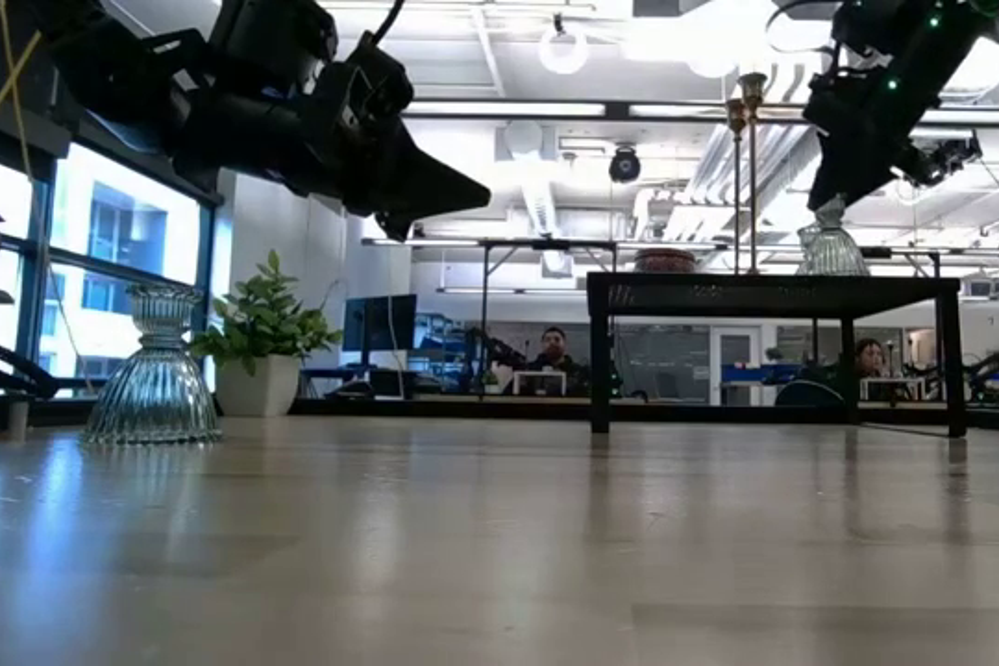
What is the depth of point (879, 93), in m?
0.579
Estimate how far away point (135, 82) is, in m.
0.388
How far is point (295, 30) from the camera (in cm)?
43.1
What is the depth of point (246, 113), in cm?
41.0
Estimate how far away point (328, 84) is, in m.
0.347
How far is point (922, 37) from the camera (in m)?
0.551
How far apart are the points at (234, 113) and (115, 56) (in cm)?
7.2
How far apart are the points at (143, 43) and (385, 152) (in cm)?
16.8
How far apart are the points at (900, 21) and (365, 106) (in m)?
0.500
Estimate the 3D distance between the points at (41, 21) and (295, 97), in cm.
16.1
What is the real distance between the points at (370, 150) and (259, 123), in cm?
8.2
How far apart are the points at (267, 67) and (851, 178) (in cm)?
51.6
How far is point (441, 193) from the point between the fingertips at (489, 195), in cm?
3.5
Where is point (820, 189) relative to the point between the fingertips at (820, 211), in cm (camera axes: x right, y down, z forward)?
-1.1, -1.7, -2.9
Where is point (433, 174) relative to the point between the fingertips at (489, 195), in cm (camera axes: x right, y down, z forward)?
-3.7, -1.1, -1.3
